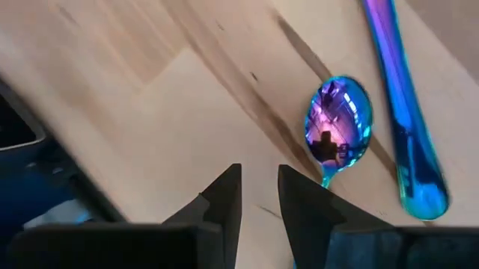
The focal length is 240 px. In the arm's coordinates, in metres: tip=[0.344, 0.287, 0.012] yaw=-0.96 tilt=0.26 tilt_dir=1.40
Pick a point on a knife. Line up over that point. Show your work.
Knife: pixel (404, 112)
Going straight down, the gripper lands at: (264, 163)
Offset right in the picture ≈ 0.064 m
Offset up in the picture ≈ 0.027 m
Picture right, in the arm's axes = (cos(yaw), sin(yaw)) = (cos(-0.96), sin(-0.96)) = (0.574, -0.819)
Picture up, in the arm's axes = (-sin(yaw), cos(yaw)) = (0.819, 0.574)
Move = offset right · picture right + offset up · picture up = 0.064 · (0.574, -0.819) + 0.027 · (0.819, 0.574) = (0.059, -0.037) m
New position = tip + move = (0.344, 0.287) + (0.059, -0.037) = (0.403, 0.250) m
Length of the move = √(0.059² + (-0.037)²) = 0.070 m
Lined up before the move (within 0.02 m)? 0.070 ≥ 0.02, so no
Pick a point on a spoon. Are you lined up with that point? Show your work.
Spoon: pixel (337, 134)
Going straight down, the gripper lands at: (264, 163)
Offset right in the picture ≈ 0.034 m
Offset up in the picture ≈ 0.018 m
Picture right, in the arm's axes = (cos(yaw), sin(yaw)) = (cos(-0.96), sin(-0.96)) = (0.574, -0.819)
Picture up, in the arm's axes = (-sin(yaw), cos(yaw)) = (0.819, 0.574)
Move = offset right · picture right + offset up · picture up = 0.034 · (0.574, -0.819) + 0.018 · (0.819, 0.574) = (0.034, -0.018) m
New position = tip + move = (0.344, 0.287) + (0.034, -0.018) = (0.378, 0.269) m
Length of the move = √(0.034² + (-0.018)²) = 0.038 m
Lined up (within 0.02 m)? 0.038 ≥ 0.02, so no
